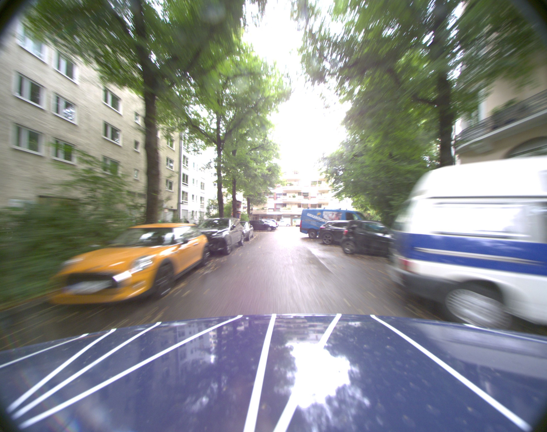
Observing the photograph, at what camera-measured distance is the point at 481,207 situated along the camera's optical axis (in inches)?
102

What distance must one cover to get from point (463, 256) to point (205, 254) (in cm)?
615

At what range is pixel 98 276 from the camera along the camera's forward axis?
317 cm

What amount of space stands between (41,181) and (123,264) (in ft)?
44.9

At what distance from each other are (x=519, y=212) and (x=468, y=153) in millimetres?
15507

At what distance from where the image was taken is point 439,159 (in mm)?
8155

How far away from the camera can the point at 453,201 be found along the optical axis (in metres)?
2.73

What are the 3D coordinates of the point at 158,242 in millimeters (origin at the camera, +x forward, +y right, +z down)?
(5852, -3547, 729)

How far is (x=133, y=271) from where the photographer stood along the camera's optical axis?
3.38 metres

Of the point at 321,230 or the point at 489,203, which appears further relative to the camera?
the point at 321,230

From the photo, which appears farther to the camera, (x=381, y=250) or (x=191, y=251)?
(x=381, y=250)

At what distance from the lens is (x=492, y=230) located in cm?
252

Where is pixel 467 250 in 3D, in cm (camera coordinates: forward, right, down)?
(255, 256, 43)

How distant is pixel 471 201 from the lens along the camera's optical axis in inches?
105

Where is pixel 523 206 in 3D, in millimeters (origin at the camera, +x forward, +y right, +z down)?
(2406, 3115, -146)

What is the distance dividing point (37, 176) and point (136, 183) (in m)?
7.67

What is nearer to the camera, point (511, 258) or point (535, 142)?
point (511, 258)

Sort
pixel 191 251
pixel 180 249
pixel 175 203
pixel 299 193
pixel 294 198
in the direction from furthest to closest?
pixel 299 193, pixel 294 198, pixel 175 203, pixel 191 251, pixel 180 249

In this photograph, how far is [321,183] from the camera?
44534 millimetres

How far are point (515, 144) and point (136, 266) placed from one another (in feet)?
59.0

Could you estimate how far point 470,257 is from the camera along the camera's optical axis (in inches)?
98.3

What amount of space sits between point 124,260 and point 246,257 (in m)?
5.01

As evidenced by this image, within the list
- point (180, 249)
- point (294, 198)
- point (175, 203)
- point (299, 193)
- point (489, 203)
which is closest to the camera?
point (489, 203)
